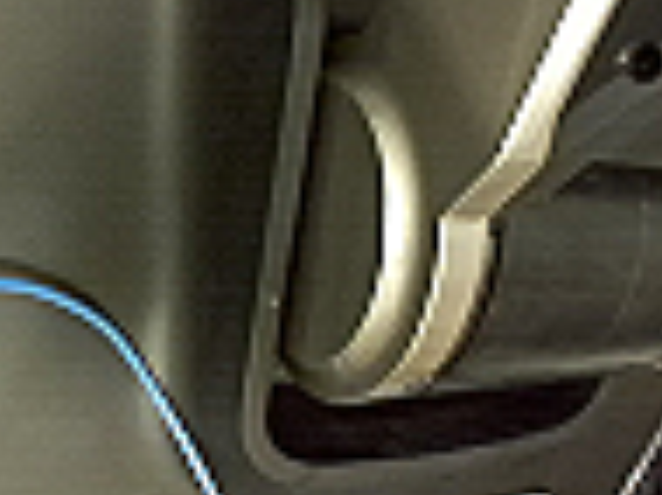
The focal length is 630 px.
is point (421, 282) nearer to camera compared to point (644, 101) No.
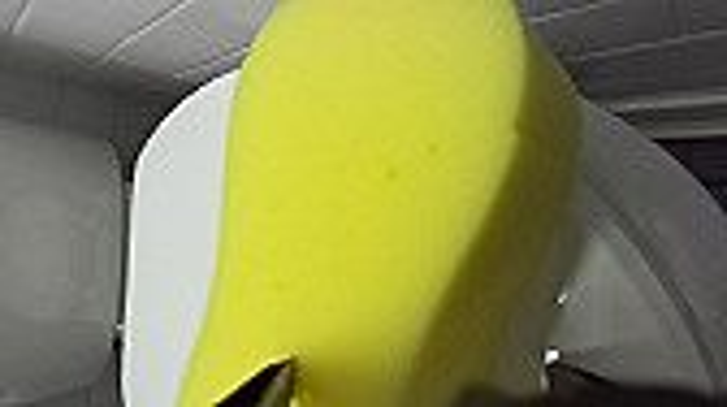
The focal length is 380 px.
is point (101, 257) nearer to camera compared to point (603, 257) No.
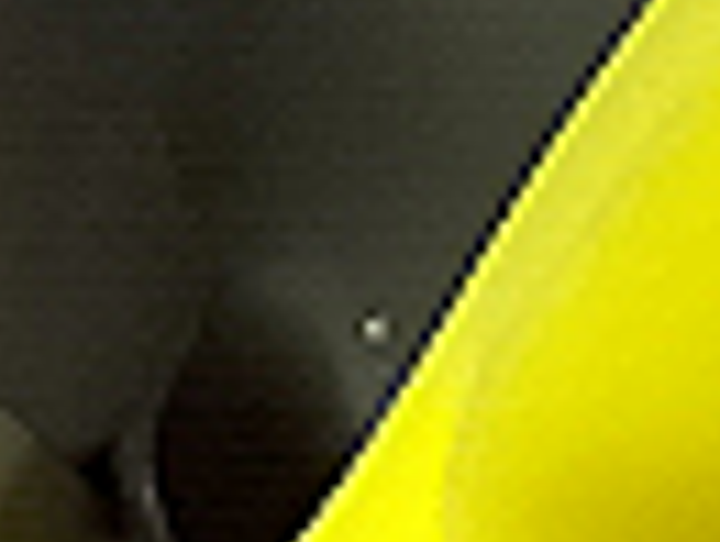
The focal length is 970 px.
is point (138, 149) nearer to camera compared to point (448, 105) No.
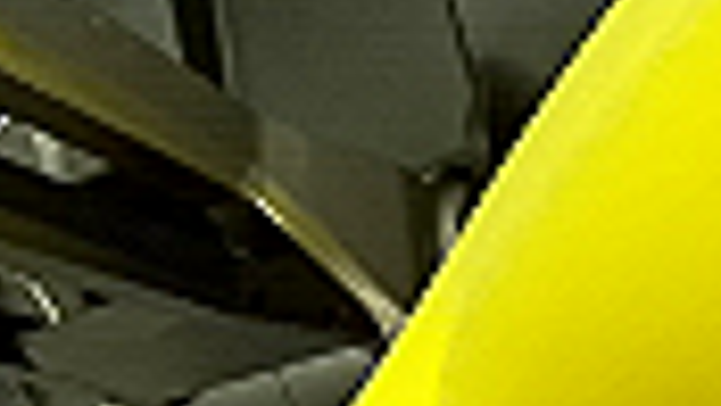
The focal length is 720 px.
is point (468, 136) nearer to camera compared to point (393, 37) Yes.
